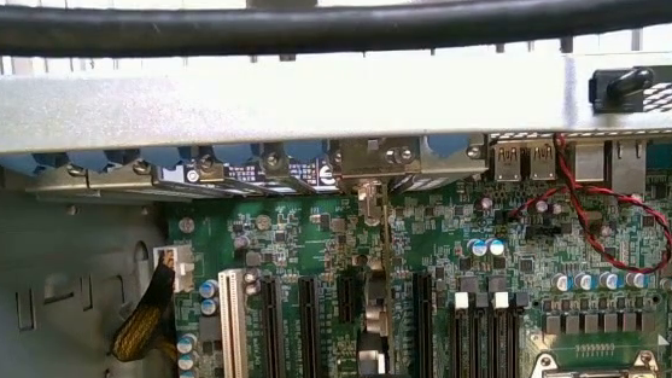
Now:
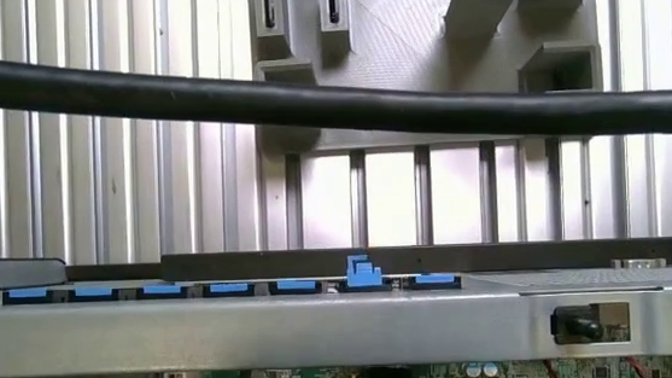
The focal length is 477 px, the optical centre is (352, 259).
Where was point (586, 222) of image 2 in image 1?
hidden
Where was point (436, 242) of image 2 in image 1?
hidden
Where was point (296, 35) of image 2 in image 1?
out of view
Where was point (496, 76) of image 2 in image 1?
out of view
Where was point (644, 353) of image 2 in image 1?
out of view
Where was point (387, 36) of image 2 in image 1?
out of view
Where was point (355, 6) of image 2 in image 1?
out of view
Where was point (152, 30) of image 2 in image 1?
out of view
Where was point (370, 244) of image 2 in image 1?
hidden
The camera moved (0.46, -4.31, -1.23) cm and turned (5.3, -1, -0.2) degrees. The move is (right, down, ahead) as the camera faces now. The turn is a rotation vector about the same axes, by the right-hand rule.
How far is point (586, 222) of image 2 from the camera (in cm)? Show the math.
Match in image 1: hidden, so can't triangulate
Depth ≈ 28.7 cm
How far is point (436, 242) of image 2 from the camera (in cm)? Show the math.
Match in image 1: hidden, so can't triangulate
Depth ≈ 28.7 cm
